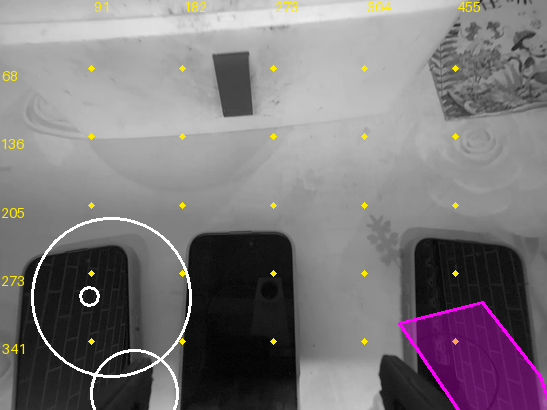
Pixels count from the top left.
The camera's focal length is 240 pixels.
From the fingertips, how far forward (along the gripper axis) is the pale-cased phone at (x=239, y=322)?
4.7 cm
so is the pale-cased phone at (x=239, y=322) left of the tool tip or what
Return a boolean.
true
